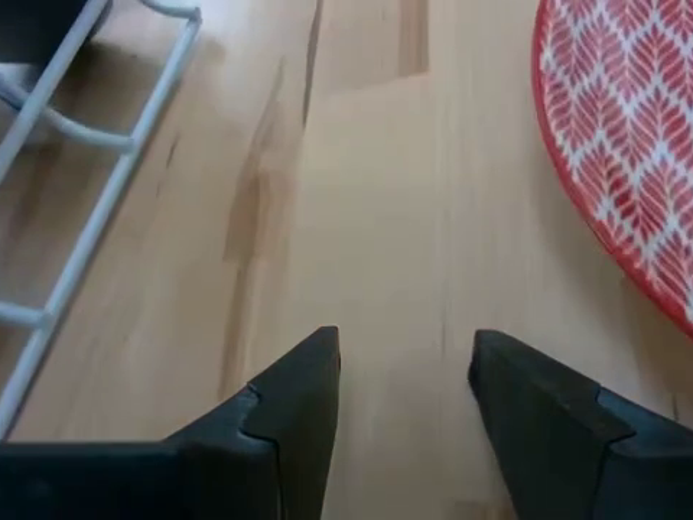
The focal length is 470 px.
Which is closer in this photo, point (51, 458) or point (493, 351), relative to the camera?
point (51, 458)

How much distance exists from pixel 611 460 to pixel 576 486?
1.0 centimetres

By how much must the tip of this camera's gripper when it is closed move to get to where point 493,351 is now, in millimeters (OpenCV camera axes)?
(15, -2, -17)

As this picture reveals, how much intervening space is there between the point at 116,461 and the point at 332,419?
60mm

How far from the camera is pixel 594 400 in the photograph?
68 millimetres

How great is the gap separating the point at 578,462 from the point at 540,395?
0.039ft

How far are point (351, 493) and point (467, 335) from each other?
0.049m

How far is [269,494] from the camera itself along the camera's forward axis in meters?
0.053

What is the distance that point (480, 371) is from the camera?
100 millimetres

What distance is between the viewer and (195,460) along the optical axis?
0.035 meters

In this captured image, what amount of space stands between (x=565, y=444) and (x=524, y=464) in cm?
1.6

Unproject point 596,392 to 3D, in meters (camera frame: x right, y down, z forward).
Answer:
(0.039, 0.021, 0.071)

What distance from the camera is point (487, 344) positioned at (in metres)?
0.096

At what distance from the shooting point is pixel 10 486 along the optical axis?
0.036 m

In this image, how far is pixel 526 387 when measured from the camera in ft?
0.255

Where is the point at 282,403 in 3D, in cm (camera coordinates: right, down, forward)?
(-0.9, 2.1, 6.9)

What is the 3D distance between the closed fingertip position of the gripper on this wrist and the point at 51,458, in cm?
8.2

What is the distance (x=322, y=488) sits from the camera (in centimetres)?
8.4

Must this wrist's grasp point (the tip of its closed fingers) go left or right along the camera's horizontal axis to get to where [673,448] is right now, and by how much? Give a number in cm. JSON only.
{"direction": "right", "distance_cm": 2.5}

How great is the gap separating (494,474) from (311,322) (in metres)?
0.067

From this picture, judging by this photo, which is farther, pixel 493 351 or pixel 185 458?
pixel 493 351

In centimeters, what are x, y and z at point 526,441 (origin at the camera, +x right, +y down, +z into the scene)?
(3.1, 3.1, 7.8)

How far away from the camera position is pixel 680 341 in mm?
97
